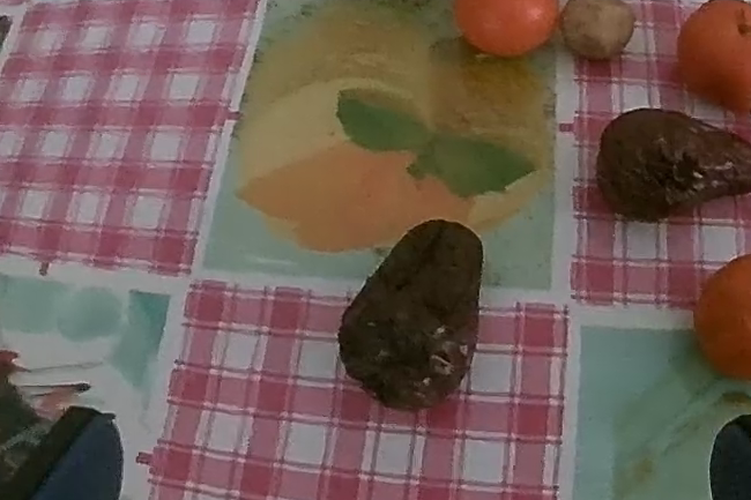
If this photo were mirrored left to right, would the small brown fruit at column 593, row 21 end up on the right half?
no
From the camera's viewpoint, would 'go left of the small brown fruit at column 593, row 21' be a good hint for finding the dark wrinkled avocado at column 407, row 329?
yes
